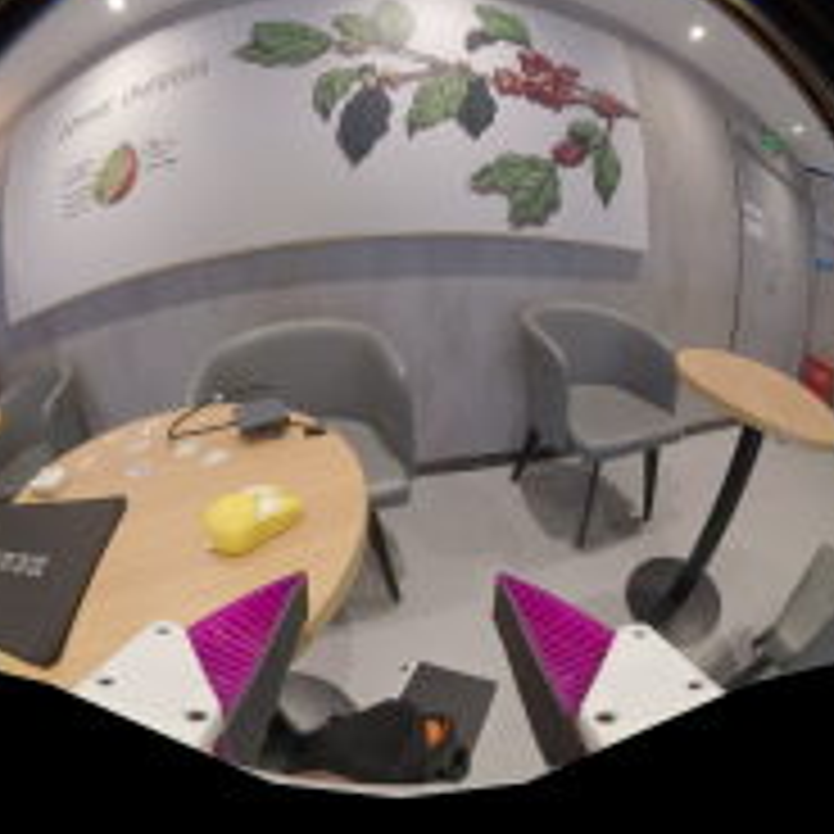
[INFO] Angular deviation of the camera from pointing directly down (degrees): 64°
